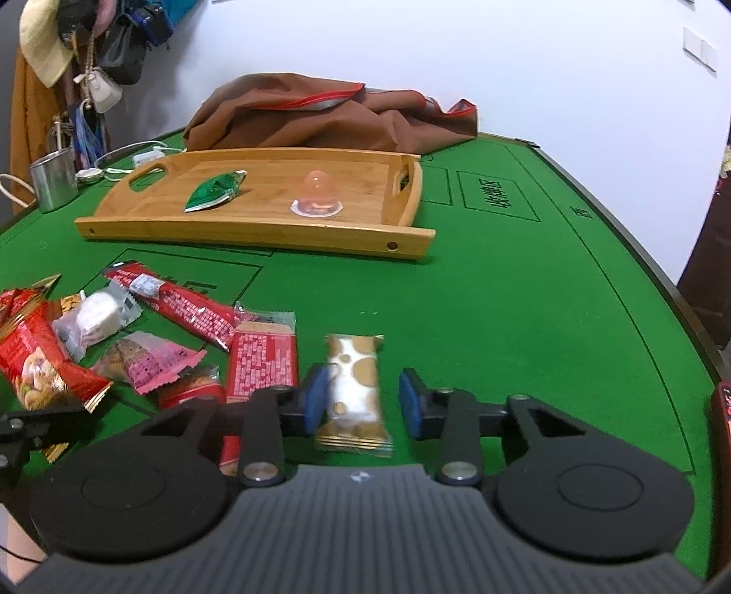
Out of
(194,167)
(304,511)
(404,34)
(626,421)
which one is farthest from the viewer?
(404,34)

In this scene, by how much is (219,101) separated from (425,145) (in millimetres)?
362

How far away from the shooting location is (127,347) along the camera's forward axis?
0.487 feet

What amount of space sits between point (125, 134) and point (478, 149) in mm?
1246

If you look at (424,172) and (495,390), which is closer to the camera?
(495,390)

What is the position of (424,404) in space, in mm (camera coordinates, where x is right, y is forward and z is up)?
(20, 101, -35)

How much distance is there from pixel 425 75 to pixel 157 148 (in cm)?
68.0

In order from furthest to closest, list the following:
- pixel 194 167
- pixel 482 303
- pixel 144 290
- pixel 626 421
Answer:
pixel 194 167
pixel 482 303
pixel 144 290
pixel 626 421

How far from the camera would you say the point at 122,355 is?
0.145m

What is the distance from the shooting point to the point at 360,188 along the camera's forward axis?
1.221 ft

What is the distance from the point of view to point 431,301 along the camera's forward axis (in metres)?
0.234

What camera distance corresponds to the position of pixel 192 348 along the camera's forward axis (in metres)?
0.186

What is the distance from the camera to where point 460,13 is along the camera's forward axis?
63.1 centimetres

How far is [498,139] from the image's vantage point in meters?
0.780

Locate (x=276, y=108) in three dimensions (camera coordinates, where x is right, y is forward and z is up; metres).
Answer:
(-0.124, 0.440, 0.269)

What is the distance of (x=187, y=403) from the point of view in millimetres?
82

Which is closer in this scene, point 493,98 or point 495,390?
point 495,390

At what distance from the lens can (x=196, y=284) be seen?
0.239m

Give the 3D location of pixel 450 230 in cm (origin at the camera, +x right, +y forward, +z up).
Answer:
(8.8, 32.3, 5.9)

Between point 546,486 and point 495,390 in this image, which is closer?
point 546,486

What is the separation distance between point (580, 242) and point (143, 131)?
1350 mm

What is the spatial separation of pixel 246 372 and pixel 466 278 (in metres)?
0.179

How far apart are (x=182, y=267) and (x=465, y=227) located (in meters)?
0.272
